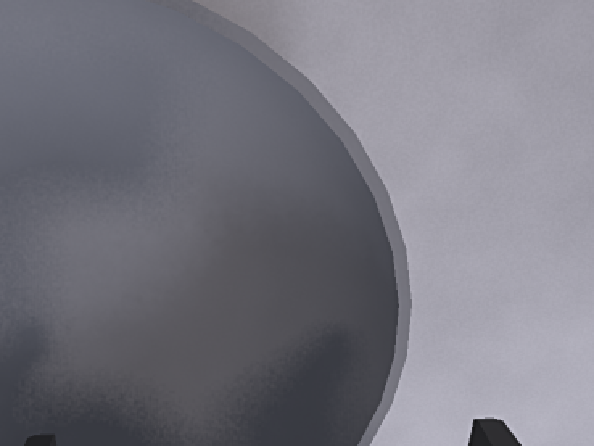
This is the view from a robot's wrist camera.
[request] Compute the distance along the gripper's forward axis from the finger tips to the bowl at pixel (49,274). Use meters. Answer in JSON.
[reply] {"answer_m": 0.081}
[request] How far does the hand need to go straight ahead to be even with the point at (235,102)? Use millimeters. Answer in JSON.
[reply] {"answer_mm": 66}
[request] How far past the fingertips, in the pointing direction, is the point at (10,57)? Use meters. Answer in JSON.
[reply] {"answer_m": 0.072}
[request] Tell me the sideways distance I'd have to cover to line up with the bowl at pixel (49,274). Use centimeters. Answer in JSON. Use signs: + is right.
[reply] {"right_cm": -5.3}
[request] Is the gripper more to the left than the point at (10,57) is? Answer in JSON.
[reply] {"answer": false}
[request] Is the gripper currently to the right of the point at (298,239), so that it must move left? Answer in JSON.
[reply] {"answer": false}
